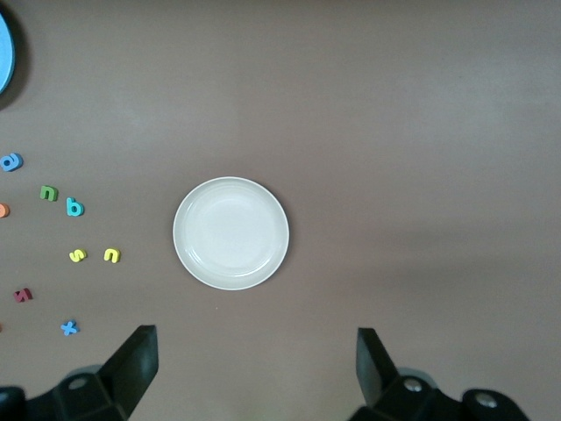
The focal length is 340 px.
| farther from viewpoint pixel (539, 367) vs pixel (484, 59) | pixel (539, 367) |
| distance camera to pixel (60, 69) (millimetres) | 562 |
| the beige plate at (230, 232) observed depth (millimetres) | 600 |
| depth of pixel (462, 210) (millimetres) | 598 |
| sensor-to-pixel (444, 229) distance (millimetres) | 604 |
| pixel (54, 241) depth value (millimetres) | 609 |
